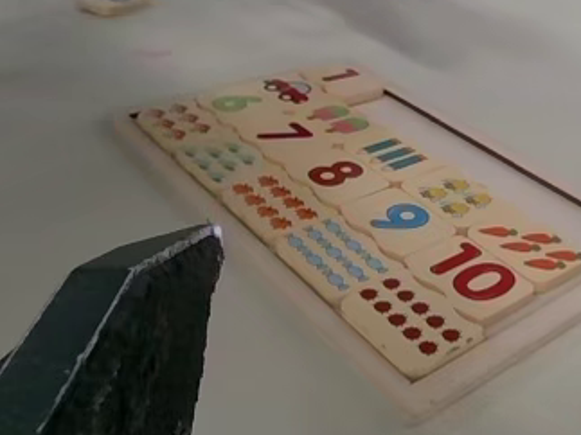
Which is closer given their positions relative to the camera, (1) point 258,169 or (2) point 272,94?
(1) point 258,169

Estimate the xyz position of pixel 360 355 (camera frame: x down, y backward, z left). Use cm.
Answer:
(3.9, -20.2, -2.0)

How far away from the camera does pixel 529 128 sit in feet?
1.055

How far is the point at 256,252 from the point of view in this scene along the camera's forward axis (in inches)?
9.49

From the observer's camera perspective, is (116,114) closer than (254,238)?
No

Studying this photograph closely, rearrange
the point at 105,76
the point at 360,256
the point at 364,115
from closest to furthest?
1. the point at 360,256
2. the point at 364,115
3. the point at 105,76

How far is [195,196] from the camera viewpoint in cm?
27.0

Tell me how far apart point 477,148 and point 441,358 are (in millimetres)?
134

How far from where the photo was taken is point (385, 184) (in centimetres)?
27.2

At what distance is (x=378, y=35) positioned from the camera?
42.1 centimetres

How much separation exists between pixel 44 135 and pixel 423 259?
0.568ft

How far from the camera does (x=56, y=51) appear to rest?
388 millimetres

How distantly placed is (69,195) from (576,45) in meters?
0.312

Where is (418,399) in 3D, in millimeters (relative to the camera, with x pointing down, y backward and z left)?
(49, -188, -34)

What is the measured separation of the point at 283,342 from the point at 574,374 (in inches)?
3.34

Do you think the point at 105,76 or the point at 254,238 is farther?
the point at 105,76

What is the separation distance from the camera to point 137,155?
0.298 m

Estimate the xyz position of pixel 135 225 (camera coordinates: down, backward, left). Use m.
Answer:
(0.002, -0.256, 0.053)

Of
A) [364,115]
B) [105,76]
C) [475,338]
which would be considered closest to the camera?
[475,338]

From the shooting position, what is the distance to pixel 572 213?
0.261 meters

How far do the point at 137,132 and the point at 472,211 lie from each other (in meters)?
0.147

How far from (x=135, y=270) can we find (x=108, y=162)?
222 mm

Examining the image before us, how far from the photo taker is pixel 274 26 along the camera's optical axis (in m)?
0.428
